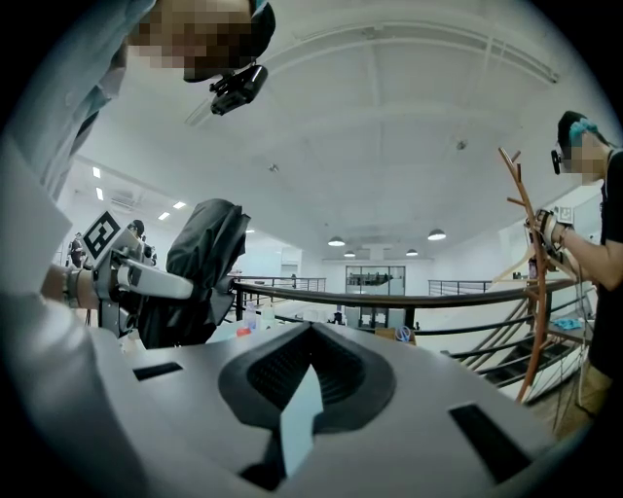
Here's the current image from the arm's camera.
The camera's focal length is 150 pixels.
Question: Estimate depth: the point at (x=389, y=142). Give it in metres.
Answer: 2.26 meters

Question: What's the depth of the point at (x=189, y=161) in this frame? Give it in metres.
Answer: 1.98 meters

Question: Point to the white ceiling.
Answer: (x=389, y=127)

